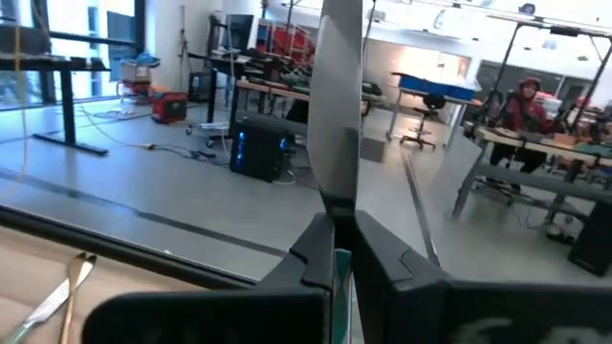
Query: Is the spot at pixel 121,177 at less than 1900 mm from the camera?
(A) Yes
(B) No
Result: B
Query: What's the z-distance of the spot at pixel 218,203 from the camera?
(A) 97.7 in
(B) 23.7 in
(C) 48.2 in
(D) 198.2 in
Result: A
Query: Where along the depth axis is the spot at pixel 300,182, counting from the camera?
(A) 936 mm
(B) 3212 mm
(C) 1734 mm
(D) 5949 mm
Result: B
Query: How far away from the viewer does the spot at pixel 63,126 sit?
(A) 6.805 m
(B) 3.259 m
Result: B
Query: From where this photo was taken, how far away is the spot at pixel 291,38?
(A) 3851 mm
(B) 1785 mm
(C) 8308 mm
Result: A
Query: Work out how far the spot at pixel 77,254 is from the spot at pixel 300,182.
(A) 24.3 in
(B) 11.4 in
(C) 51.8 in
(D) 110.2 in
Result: D
